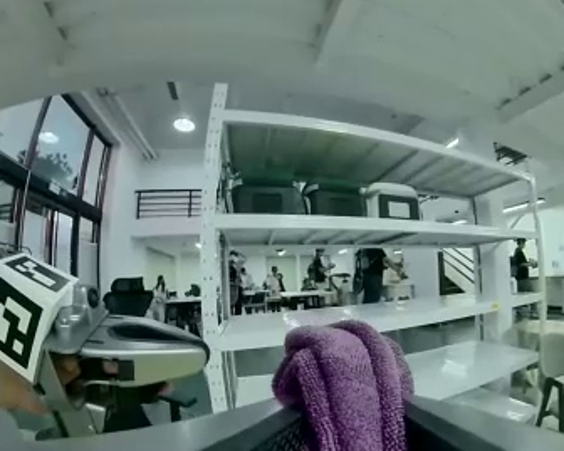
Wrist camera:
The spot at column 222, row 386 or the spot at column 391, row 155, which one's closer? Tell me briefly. Looks like the spot at column 222, row 386.
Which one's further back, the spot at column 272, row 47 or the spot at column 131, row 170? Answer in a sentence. The spot at column 131, row 170 is further.
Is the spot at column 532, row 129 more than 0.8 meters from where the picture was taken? yep
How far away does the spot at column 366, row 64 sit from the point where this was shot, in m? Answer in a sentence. I'd estimate 1.78 meters.
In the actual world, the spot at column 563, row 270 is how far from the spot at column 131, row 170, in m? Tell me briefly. Around 10.21 meters, point to point.
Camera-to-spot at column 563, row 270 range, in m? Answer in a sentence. I'd say 2.72 meters.
